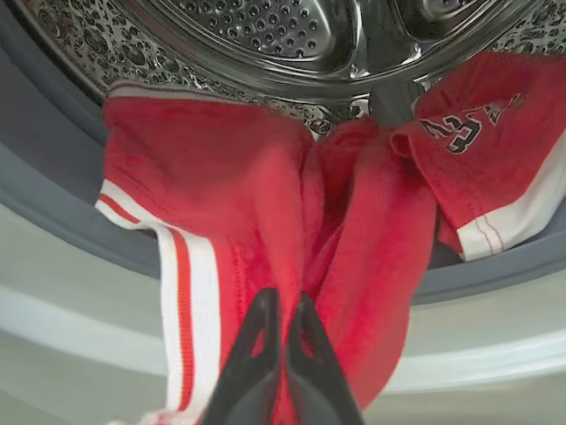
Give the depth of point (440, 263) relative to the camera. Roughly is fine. 20 centimeters
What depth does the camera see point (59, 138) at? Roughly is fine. 19 centimeters
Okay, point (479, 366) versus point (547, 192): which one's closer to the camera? point (547, 192)
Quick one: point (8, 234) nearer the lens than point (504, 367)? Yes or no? yes
